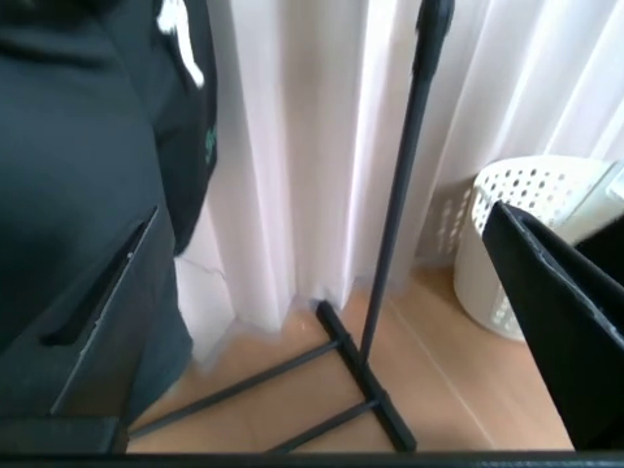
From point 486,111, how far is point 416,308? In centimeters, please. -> 53.8 cm
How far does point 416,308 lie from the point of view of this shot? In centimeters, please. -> 116.2 cm
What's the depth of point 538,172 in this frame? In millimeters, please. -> 1122 mm
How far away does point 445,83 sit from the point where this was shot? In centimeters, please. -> 77.1 cm
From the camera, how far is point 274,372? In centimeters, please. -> 101.3 cm
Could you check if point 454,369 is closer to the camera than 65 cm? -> no
